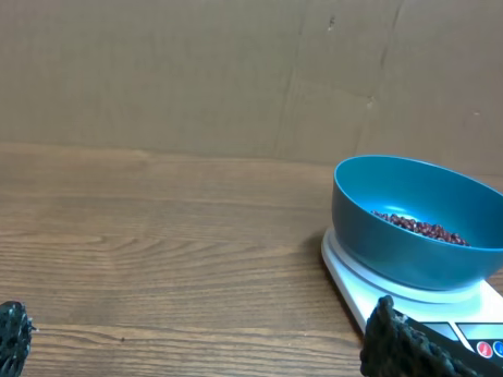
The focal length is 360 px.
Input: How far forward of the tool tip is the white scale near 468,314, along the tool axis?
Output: Approx. 16.3 centimeters.
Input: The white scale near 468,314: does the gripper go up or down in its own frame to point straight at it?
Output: Down.
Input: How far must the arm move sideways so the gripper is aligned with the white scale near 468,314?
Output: Right 23.6 centimeters.
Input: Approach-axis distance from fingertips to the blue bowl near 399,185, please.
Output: Approx. 30.0 centimeters.
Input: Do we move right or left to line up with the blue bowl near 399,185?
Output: Right.
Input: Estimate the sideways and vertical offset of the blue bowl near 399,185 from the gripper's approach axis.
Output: Right 22.5 centimeters; down 9.4 centimeters.
